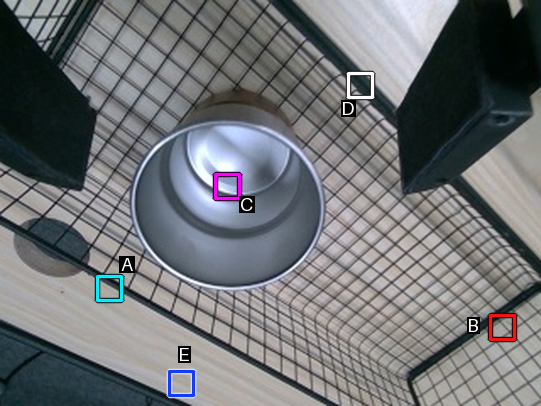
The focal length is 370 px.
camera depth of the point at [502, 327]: 30.8cm
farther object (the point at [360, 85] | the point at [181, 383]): the point at [181, 383]
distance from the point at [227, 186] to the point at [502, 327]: 27.4cm
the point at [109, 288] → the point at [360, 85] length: 23.3cm
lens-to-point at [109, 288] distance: 27.5cm
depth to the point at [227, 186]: 20.1cm
